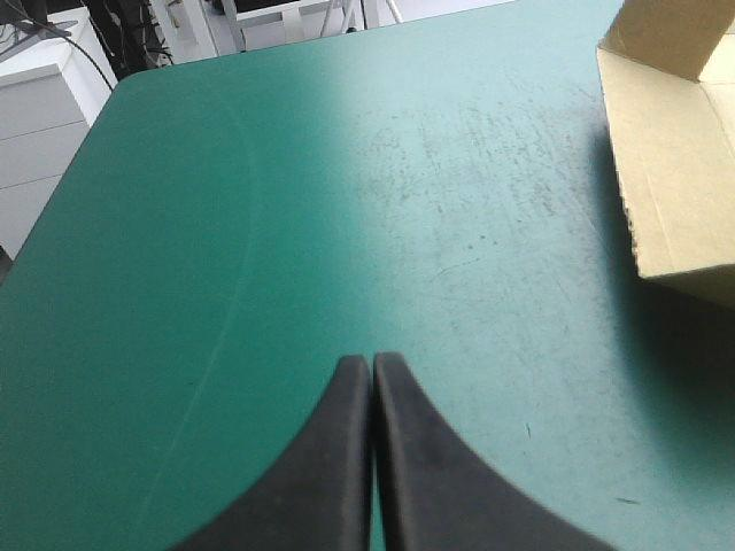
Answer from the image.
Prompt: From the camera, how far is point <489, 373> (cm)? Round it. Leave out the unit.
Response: 31

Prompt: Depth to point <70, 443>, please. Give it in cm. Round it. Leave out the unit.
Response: 33

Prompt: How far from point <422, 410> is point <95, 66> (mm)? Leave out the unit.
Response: 1851

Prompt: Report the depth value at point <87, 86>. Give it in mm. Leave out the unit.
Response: 1602

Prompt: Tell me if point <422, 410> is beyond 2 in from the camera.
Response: Yes.

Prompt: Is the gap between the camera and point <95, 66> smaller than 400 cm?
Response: Yes.

